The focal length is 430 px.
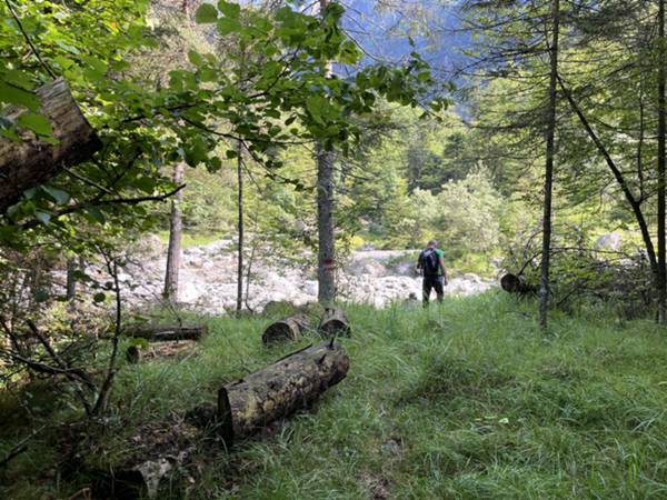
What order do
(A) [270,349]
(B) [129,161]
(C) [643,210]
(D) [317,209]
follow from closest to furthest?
1. (B) [129,161]
2. (A) [270,349]
3. (C) [643,210]
4. (D) [317,209]

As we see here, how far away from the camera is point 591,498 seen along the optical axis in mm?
2609

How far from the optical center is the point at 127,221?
280 centimetres

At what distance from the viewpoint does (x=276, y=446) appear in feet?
11.1

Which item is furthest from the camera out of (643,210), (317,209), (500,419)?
(317,209)

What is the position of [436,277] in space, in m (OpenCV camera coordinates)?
(2.34, 0.62, 9.74)

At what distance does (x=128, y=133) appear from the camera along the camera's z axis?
2150 millimetres

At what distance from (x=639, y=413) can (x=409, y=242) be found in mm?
25727

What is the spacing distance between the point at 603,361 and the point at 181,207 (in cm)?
545

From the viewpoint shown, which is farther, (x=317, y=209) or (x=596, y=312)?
(x=317, y=209)

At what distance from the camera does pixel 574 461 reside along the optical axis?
298 cm

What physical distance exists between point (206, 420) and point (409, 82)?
9.59 feet

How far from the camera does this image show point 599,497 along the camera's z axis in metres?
2.58

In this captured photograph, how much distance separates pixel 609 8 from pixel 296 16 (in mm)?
6152

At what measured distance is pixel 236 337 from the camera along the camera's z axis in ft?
20.1

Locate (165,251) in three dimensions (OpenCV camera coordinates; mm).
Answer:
(-7477, 74, 18984)

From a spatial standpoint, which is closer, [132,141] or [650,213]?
[132,141]

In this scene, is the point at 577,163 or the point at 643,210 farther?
the point at 643,210

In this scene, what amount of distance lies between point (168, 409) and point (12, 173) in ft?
9.09

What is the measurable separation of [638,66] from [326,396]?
582 cm

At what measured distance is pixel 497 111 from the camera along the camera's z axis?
258 inches

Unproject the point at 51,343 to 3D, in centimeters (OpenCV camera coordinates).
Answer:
(-289, 96, 439)

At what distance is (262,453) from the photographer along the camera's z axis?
10.6ft
